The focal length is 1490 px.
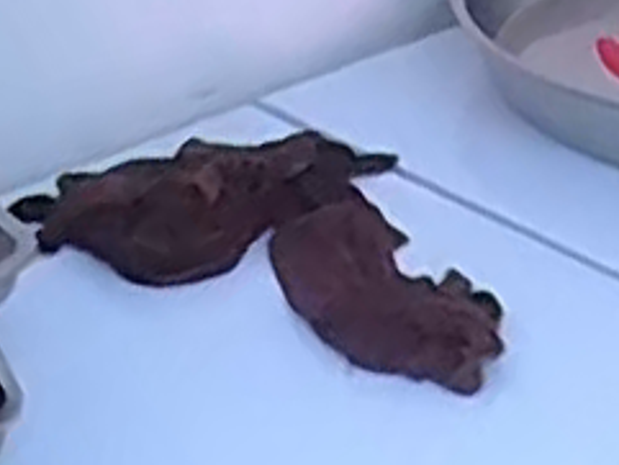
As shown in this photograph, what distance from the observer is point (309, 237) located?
4.059 feet

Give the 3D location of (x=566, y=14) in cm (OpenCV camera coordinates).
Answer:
(28.8, -24.5, 166.6)

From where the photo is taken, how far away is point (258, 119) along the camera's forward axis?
153.6 cm

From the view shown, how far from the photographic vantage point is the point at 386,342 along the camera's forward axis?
3.508ft

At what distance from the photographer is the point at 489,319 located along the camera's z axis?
3.642 feet

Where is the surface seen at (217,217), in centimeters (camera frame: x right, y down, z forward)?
(-7.6, -1.2, 123.3)

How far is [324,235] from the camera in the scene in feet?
4.07

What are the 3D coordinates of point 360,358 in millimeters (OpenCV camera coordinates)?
(37, 91, 1078)

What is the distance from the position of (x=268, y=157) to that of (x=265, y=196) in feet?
0.14

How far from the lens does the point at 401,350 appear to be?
1066 millimetres

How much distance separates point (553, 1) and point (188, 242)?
0.66 m

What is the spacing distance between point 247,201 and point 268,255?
6.8cm

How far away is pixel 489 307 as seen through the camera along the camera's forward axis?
111.7 centimetres

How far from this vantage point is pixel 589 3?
165.8cm

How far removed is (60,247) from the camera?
1.22 m
